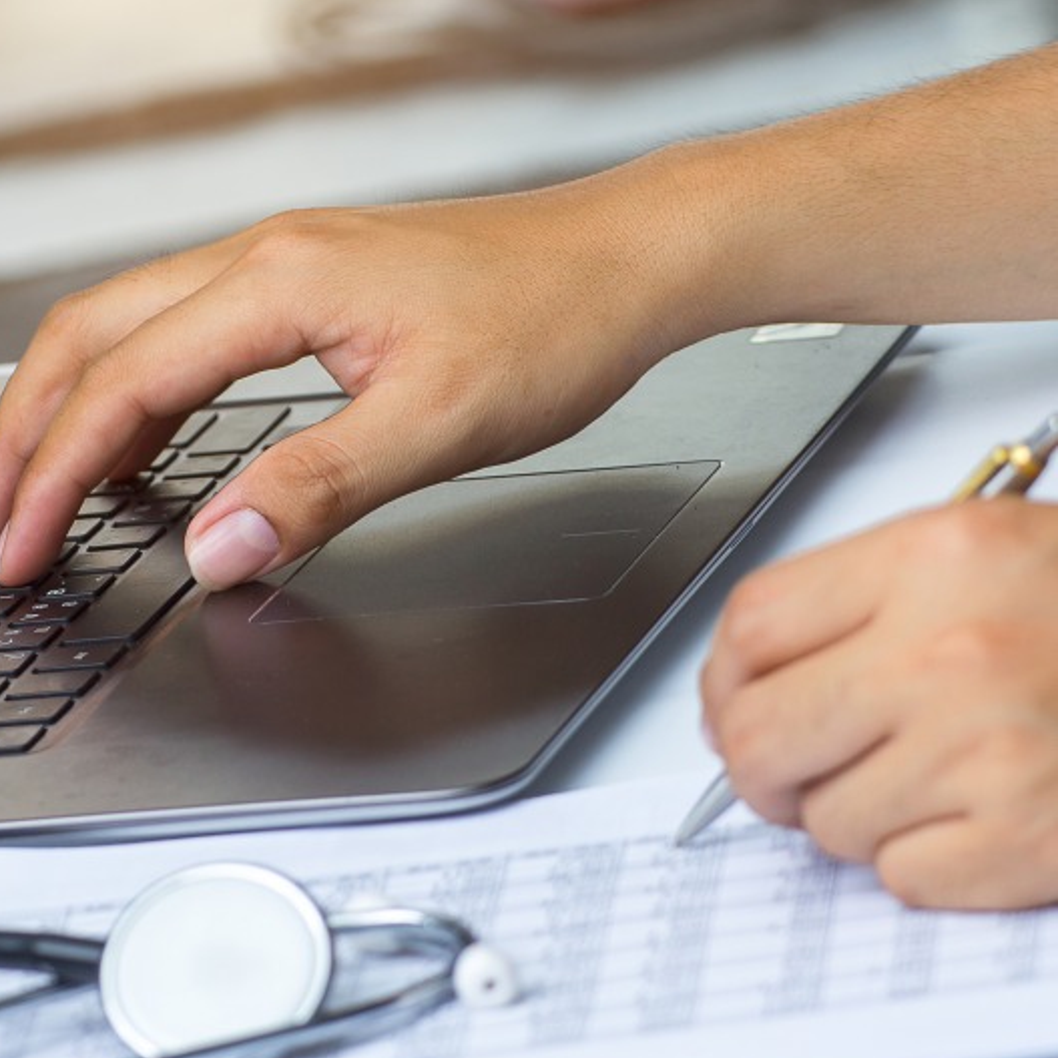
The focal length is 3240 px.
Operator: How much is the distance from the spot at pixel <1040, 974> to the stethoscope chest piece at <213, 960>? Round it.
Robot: 0.14m.
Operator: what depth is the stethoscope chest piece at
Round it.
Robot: 0.56m.
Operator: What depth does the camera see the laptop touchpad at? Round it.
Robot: 0.70m.
